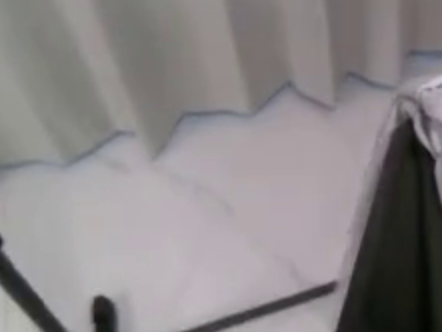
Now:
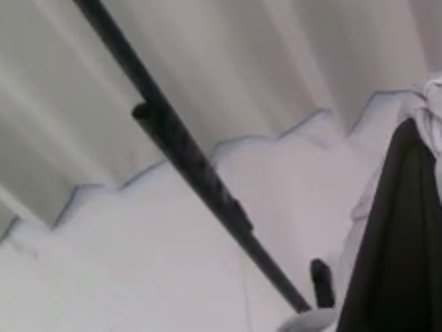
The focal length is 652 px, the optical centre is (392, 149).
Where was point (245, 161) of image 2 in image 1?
[23, 190]
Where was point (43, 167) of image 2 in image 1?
out of view
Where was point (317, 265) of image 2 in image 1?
[100, 302]
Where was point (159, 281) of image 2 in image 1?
out of view
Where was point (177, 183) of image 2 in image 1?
out of view
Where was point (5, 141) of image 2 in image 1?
out of view
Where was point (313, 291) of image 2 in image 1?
out of view
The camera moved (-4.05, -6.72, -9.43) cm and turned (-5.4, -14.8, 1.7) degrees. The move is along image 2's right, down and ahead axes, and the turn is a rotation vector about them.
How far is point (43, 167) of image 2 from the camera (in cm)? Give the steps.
Same point in image 1: out of view, so can't triangulate
Depth: about 153.0 cm
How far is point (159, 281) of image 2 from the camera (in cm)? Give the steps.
Same point in image 1: out of view, so can't triangulate
Depth: about 146.1 cm
